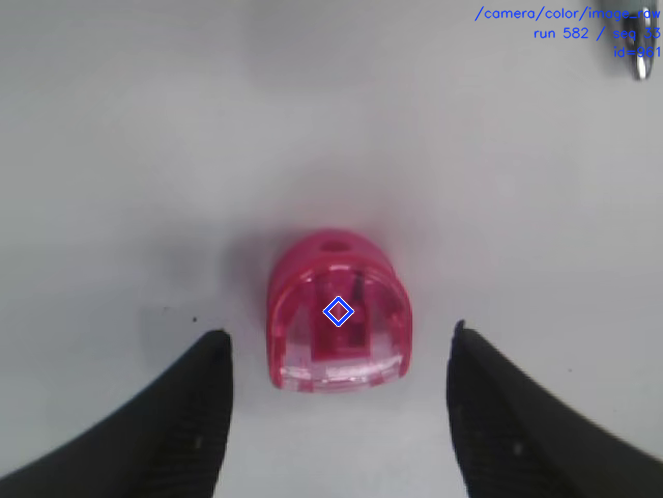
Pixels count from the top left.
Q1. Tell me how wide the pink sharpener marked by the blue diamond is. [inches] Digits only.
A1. 1.4

